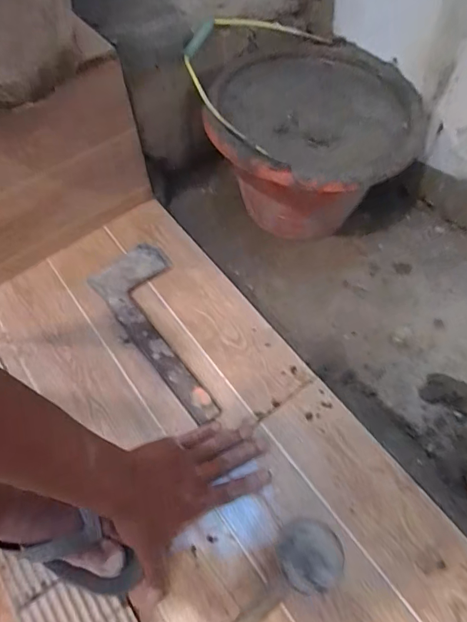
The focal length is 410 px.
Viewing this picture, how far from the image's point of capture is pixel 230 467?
475 millimetres

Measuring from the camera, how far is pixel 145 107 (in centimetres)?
60.9

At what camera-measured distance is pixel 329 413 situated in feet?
1.689

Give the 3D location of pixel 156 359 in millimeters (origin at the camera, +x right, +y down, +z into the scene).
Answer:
(-102, 64, 541)

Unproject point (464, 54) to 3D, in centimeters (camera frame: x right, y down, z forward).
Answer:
(29.3, -32.5, 51.8)

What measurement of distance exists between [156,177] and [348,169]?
1.092 feet

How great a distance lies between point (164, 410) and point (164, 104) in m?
0.448

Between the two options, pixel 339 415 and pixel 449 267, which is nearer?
pixel 339 415

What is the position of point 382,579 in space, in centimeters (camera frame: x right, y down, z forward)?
(15.4, 27.8, 42.4)

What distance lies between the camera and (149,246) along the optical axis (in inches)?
25.12

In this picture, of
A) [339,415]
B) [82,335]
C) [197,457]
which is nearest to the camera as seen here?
[197,457]

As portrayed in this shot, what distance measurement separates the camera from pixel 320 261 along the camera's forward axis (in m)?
0.669

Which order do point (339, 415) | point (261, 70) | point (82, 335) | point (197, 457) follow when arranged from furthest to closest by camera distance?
1. point (261, 70)
2. point (82, 335)
3. point (339, 415)
4. point (197, 457)

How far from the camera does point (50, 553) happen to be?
1.315 feet

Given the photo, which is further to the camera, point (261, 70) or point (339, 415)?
point (261, 70)

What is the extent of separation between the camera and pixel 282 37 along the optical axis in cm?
62.1

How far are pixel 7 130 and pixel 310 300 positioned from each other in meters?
0.455

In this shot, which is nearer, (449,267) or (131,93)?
(131,93)

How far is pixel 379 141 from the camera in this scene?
0.540 meters

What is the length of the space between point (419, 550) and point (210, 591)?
0.228m

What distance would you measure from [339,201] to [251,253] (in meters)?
0.159

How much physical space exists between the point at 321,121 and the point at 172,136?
242 millimetres

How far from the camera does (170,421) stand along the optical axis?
0.513 metres
